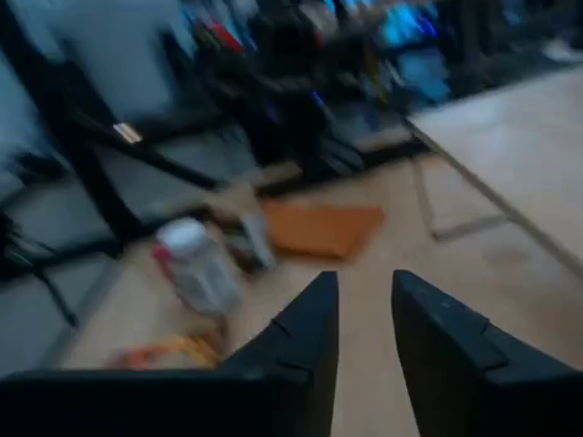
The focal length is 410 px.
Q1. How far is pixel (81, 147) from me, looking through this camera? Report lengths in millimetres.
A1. Around 688 millimetres

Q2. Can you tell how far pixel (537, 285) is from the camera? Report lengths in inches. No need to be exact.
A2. Around 14 inches

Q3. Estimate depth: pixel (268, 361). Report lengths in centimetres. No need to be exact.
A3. Around 6 centimetres

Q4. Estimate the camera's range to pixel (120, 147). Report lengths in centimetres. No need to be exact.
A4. Around 68 centimetres

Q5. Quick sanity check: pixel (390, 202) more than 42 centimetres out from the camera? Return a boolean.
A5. True

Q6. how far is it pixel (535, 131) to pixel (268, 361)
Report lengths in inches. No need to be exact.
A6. Around 13 inches

